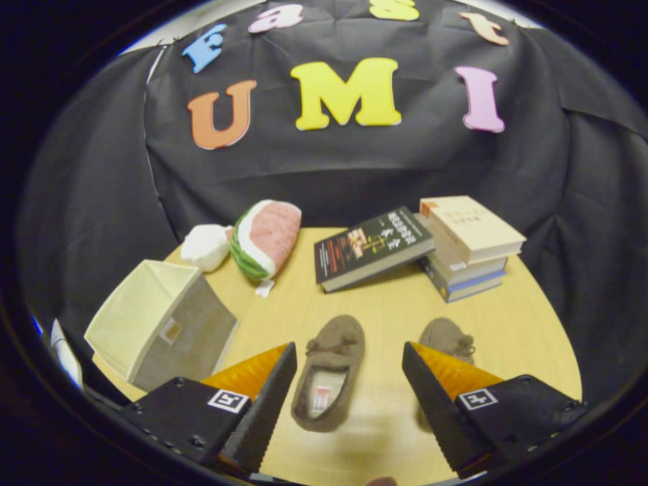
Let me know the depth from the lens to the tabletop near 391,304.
436 mm.

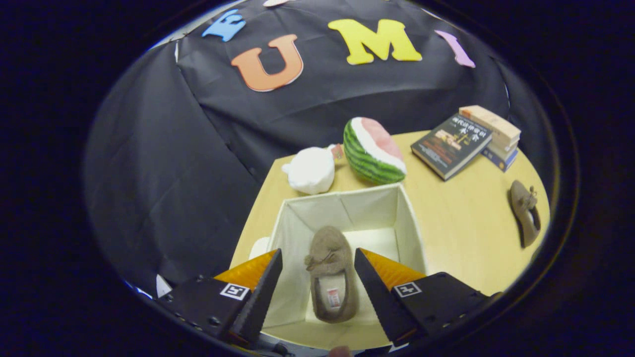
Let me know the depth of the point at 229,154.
781 mm.

